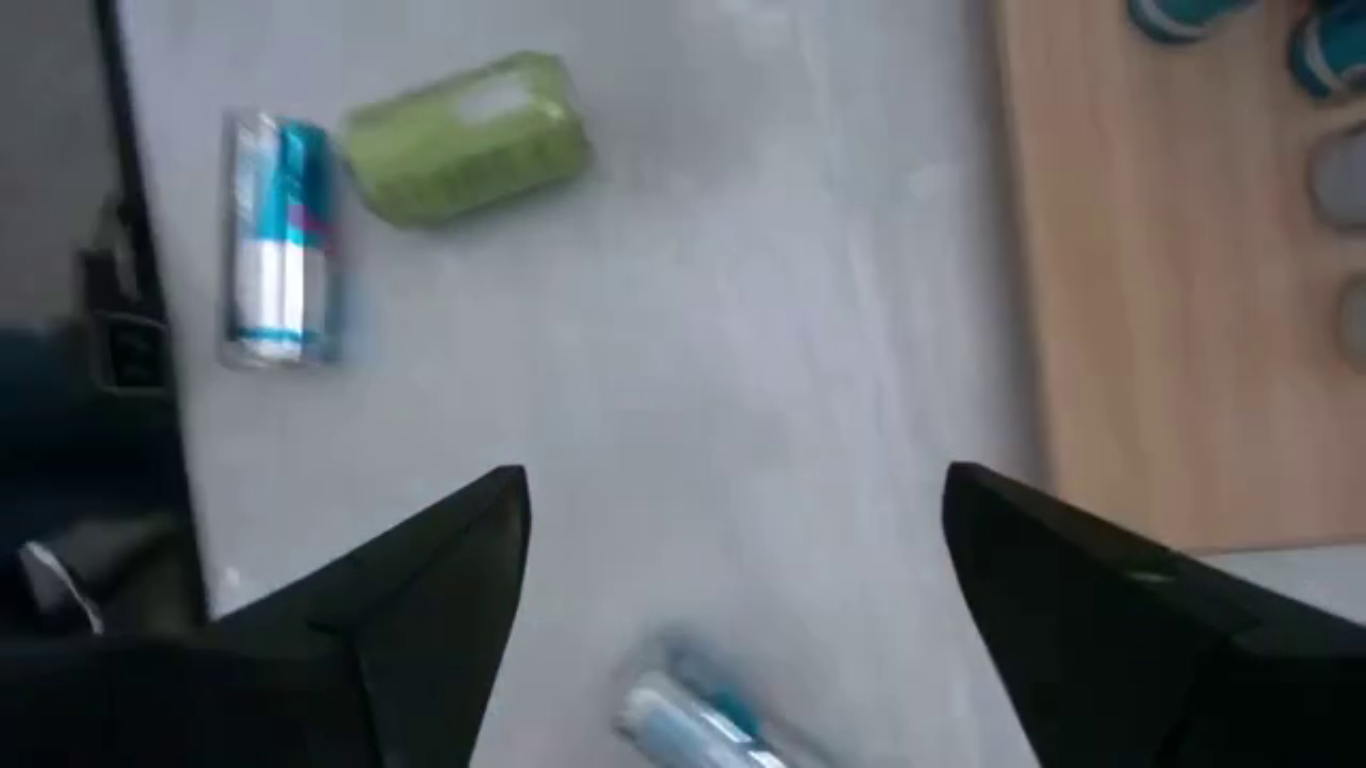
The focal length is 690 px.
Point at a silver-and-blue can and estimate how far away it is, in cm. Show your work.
Pixel: (282, 269)
Edge pixels: (277, 366), (282, 119)
Size in pixels = √((282 − 277)² + (366 − 119)²) = 247 px
Actual size ≈ 13.4 cm
Distance from the camera = focal length × actual size ÷ size in pixels = 690 × 13.4 ÷ 247 = 37.4 cm
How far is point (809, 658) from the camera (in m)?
0.40
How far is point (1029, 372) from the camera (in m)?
0.40
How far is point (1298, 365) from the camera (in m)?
0.35
